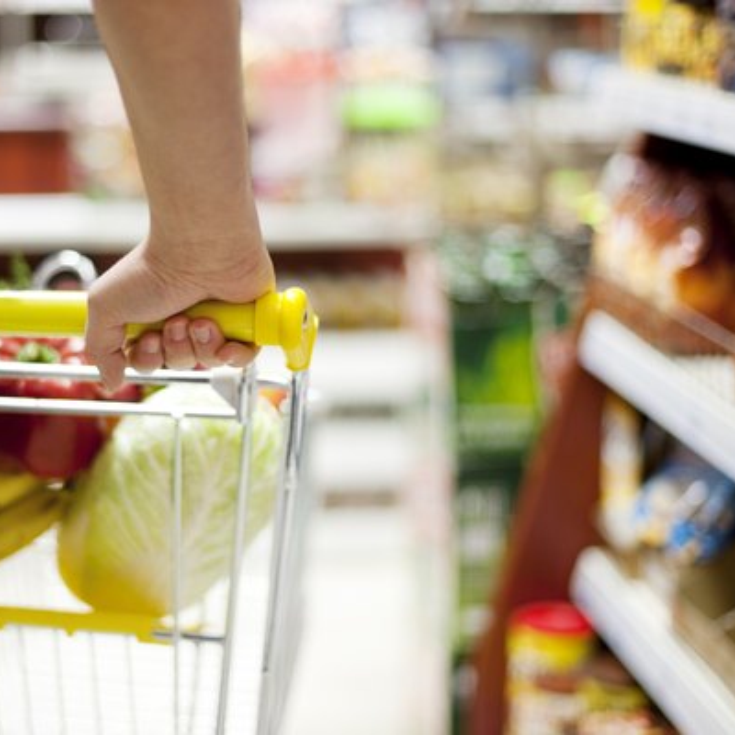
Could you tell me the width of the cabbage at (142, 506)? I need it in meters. 0.14
